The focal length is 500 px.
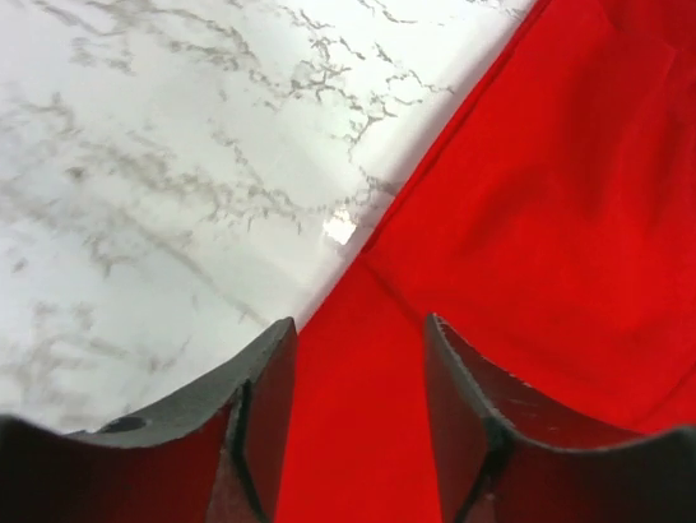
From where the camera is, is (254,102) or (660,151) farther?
(660,151)

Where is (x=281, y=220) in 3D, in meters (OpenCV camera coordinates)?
(-0.026, -0.016, 0.200)

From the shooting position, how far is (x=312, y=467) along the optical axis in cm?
20.8

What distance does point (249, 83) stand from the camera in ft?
0.631

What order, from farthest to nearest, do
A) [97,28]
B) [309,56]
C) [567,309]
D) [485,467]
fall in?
[567,309]
[309,56]
[97,28]
[485,467]

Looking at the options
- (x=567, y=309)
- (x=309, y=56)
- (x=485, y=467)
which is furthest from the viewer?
(x=567, y=309)

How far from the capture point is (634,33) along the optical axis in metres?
0.233

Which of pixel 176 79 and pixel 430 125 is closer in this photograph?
pixel 176 79

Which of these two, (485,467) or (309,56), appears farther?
(309,56)

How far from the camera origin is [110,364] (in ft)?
0.608

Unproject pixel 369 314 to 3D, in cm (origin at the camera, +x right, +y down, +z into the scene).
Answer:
(0.9, 2.2, 21.1)

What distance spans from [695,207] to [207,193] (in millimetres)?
243

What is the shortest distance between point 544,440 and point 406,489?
0.176 metres

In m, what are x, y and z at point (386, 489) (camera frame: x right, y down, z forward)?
(0.017, 0.101, 0.218)

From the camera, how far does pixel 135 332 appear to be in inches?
7.37

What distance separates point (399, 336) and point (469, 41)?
0.436 ft

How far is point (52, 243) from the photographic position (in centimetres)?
17.7

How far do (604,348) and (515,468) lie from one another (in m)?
0.210

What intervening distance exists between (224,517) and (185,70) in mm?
159

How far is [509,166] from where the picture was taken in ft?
0.724

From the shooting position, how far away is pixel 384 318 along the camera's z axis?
213 mm

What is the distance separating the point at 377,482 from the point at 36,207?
0.173 m

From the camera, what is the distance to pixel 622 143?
0.770ft
